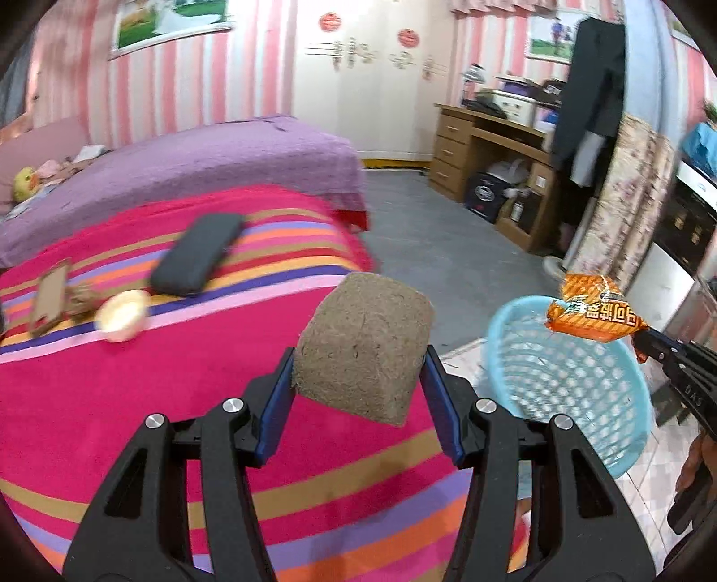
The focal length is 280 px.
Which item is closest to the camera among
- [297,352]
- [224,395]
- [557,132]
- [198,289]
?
[297,352]

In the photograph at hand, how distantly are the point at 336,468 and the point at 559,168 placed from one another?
1.54 meters

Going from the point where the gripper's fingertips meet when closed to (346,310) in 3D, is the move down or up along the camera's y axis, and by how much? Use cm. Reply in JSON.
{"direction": "up", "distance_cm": 2.5}

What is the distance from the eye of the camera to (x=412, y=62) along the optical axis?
1.95 m

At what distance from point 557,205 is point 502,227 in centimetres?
42.5

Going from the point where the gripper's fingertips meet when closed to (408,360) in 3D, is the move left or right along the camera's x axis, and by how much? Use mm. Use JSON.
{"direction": "right", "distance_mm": 19}

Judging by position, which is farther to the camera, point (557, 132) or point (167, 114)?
point (167, 114)

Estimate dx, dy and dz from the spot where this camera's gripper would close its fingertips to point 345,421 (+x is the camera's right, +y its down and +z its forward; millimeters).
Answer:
(-8, 55, 36)

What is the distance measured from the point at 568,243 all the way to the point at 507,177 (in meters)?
0.64

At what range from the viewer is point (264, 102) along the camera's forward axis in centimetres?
223.1

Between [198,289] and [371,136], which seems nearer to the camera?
[198,289]

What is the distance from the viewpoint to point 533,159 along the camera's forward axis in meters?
1.37

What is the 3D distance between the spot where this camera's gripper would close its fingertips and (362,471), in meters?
0.08

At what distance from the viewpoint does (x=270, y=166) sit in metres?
0.89

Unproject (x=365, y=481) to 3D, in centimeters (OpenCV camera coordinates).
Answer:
(0.4, 11.7, 13.5)

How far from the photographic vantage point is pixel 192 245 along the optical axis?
286 mm

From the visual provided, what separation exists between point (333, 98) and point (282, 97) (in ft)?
2.33

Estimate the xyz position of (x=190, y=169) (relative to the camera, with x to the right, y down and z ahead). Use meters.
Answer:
(-0.592, -0.408, 0.786)

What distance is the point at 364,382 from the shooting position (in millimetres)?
95

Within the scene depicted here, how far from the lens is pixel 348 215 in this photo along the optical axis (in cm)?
111.9

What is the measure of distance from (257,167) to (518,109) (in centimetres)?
185.4

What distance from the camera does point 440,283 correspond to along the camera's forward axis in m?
1.17

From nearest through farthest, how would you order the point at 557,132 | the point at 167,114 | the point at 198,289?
the point at 198,289 < the point at 557,132 < the point at 167,114

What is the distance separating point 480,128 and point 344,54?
128.8cm

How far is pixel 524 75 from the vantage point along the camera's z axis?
4.769 feet

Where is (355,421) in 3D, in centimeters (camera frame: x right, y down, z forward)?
(-0.2, 9.0, 16.7)
